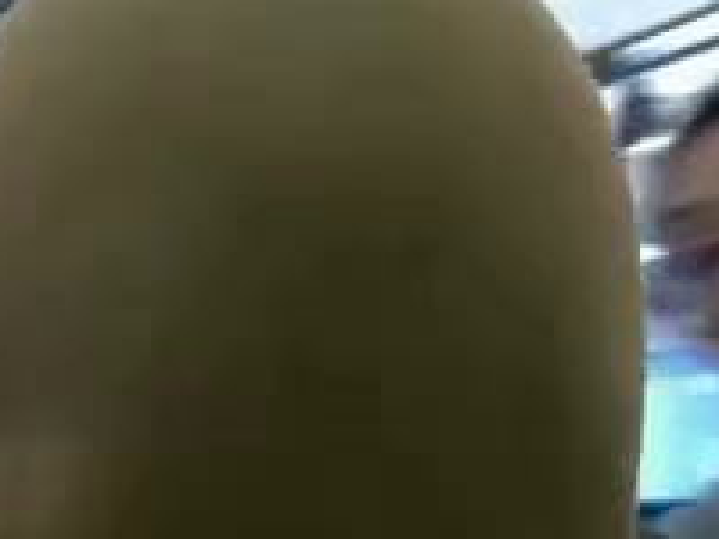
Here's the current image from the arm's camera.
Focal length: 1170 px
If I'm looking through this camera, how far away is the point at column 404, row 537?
7.4 centimeters
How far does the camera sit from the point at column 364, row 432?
7.3 centimeters
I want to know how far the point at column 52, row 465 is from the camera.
7.2 centimeters
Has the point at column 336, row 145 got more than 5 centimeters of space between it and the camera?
Yes
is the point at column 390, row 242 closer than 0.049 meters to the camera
No
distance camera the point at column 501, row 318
7.3 centimeters
